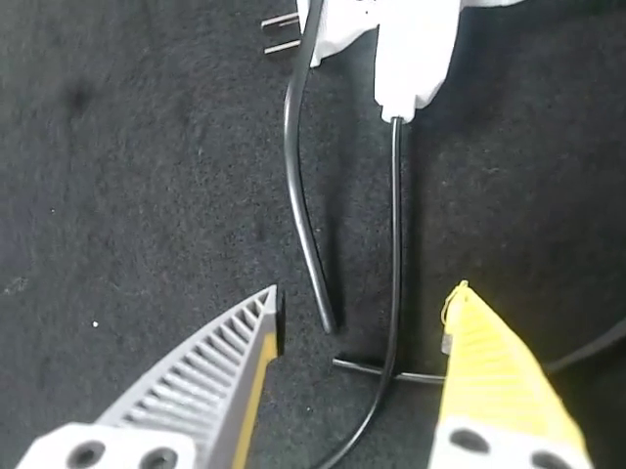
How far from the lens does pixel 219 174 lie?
0.178 m

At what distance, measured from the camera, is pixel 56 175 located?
8.23 inches

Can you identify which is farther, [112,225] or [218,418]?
[112,225]

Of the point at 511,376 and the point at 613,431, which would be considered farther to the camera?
the point at 613,431

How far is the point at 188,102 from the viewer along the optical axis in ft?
0.622

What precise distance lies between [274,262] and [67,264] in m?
0.102

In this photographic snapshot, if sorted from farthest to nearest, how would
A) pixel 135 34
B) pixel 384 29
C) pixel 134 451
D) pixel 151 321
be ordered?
pixel 135 34 > pixel 151 321 > pixel 384 29 > pixel 134 451

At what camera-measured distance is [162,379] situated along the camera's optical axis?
9.2cm

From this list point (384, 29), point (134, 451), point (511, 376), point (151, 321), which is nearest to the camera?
point (134, 451)

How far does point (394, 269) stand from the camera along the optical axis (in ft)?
0.476

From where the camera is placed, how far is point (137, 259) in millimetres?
185

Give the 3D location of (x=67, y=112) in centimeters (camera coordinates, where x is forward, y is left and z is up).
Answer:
(21.4, 11.8, 5.9)

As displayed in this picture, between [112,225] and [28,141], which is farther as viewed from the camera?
[28,141]

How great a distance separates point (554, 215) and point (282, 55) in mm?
116

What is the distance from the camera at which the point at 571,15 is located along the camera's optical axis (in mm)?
142

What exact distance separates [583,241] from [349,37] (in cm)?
10.6

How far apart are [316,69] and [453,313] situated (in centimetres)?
10.6

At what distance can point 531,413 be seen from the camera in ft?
0.268

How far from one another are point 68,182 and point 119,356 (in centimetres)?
8.6

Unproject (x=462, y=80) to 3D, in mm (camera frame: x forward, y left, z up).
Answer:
(150, -51, 53)

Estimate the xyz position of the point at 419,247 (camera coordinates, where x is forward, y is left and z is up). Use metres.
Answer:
(0.145, -0.035, -0.004)

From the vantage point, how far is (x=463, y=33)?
0.153m

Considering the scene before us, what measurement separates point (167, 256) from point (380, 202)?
0.292 feet
